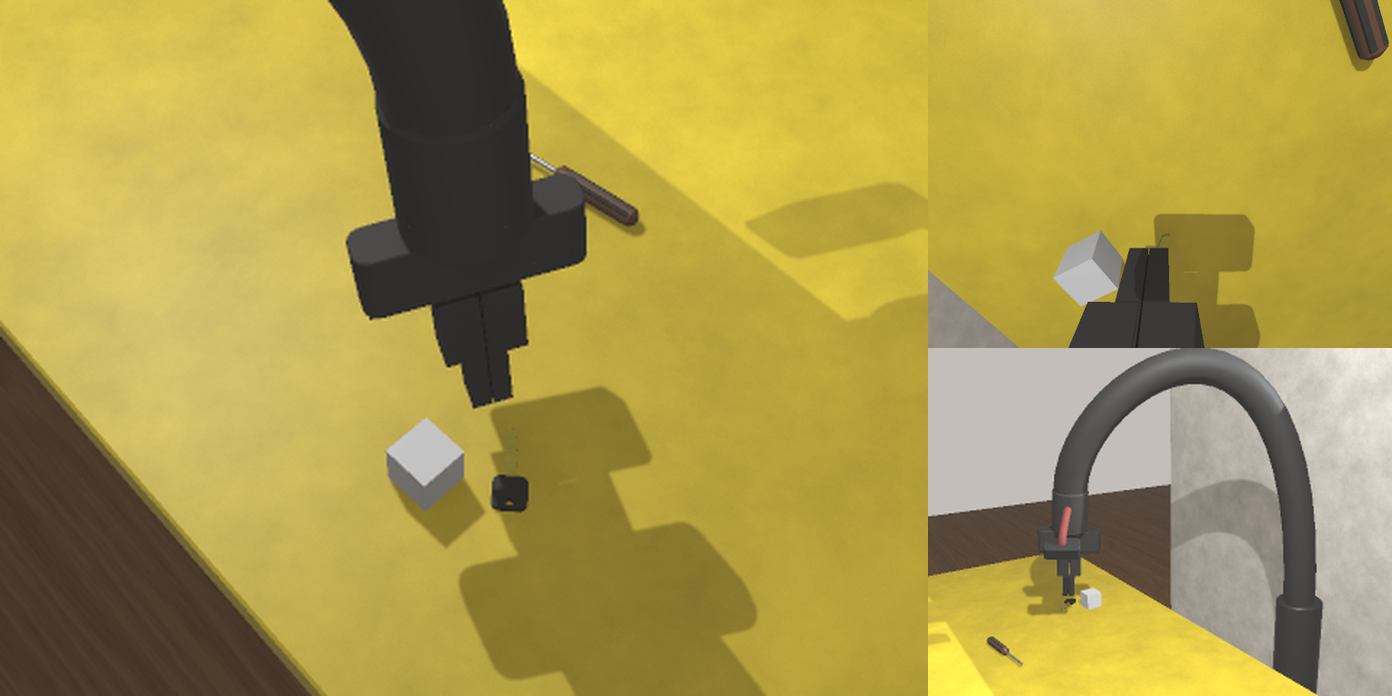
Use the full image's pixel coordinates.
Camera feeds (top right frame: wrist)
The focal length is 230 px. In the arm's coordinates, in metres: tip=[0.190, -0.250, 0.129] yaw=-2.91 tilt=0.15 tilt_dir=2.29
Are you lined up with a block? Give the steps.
Block: pixel (1089, 269)
Going straight down, the gripper lands at: (1149, 225)
Offset right in the picture ≈ -0.040 m
Offset up in the picture ≈ -0.011 m
Picture right, in the arm's axes = (cos(yaw), sin(yaw)) = (cos(-2.91), sin(-2.91)) = (-0.973, -0.230)
Picture up, in the arm's axes = (-sin(yaw), cos(yaw)) = (0.230, -0.973)
Move = offset right × picture right + offset up × picture up = -0.040 × (-0.973, -0.230) + (-0.011) × (0.230, -0.973) = (0.036, 0.020) m
New position = tip + move = (0.190, -0.250) + (0.036, 0.020) = (0.226, -0.230) m
Distance to move = √(0.036² + 0.020²) = 0.041 m
Lined up (within 0.02 m)? 0.041 ≥ 0.02, so no
